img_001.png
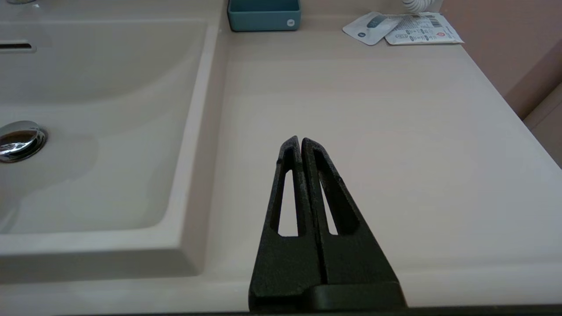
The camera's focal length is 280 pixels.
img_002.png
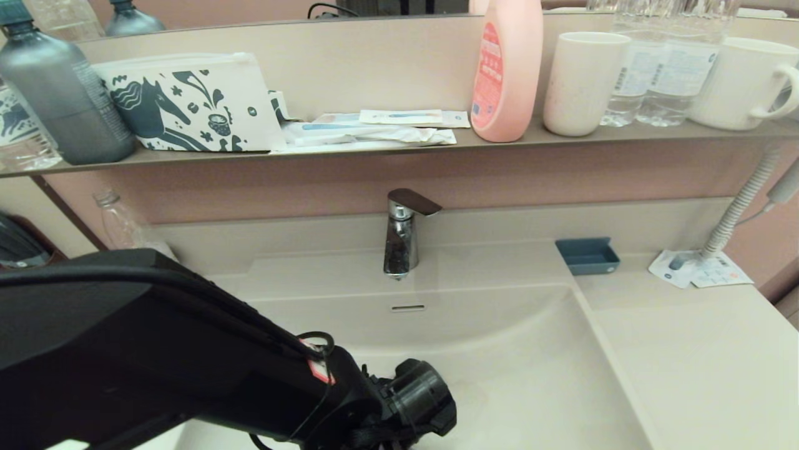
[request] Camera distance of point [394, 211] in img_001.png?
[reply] It's 11 inches away.
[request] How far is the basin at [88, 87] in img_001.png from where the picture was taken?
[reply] Estimated at 17 inches.
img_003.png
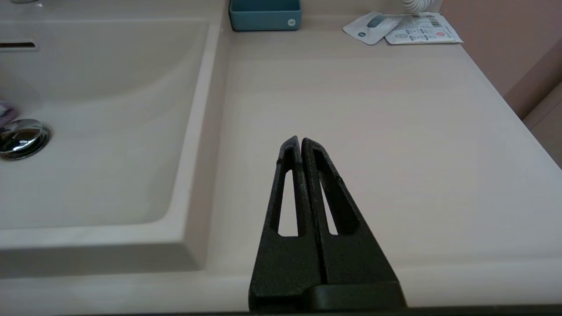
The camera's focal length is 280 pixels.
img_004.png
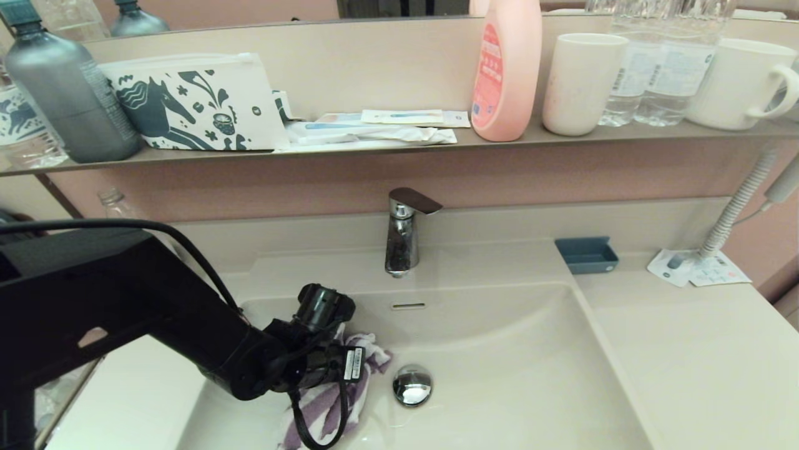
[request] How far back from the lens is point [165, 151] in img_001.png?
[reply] The depth is 14 inches.
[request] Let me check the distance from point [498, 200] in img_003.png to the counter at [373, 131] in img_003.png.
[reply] About 6 inches, straight-line.
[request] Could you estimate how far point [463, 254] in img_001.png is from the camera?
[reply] 10 inches, roughly.
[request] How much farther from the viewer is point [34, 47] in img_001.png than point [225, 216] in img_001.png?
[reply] Roughly 5 inches.
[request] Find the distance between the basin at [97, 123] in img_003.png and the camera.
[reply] About 17 inches.
